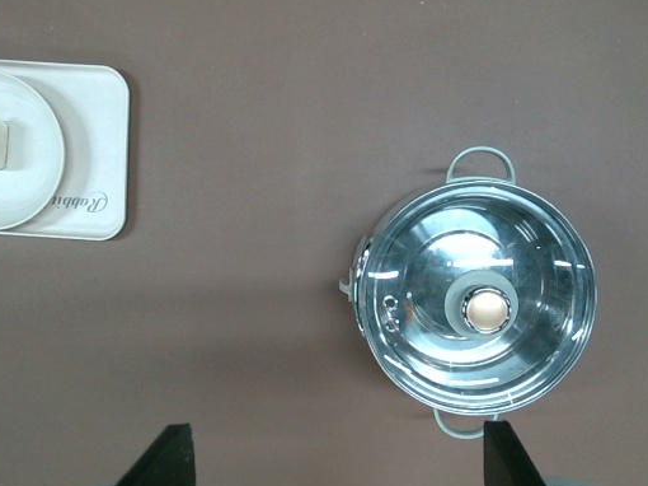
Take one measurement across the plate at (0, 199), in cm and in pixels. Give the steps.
Real size ≈ 19.1 cm
Opposite edges: (13, 76), (13, 227)
Apparent size = 227 - 76 = 151 px
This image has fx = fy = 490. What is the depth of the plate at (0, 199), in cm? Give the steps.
Distance = focal length * real size / apparent size = 490 * 19.1 / 151 = 62.0 cm
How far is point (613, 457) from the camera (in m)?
0.637
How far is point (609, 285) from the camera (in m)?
0.622
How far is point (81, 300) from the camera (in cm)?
64.2
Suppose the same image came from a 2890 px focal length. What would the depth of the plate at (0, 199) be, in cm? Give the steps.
Distance = focal length * real size / apparent size = 2890 * 19.1 / 151 = 365.6 cm
